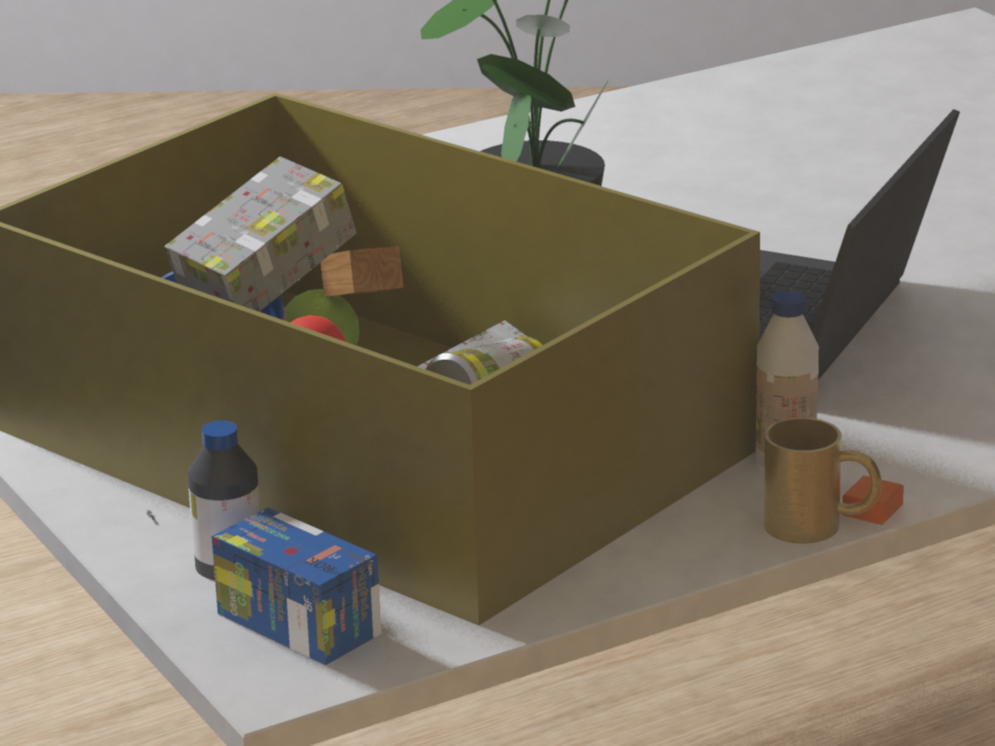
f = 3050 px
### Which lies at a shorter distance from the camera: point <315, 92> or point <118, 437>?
Point <118, 437>.

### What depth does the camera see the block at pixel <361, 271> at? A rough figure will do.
Roughly 10 feet.

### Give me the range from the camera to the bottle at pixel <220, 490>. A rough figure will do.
Roughly 8 feet.

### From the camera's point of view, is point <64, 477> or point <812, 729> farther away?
Point <812, 729>.

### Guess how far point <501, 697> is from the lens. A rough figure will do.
Roughly 12 feet.

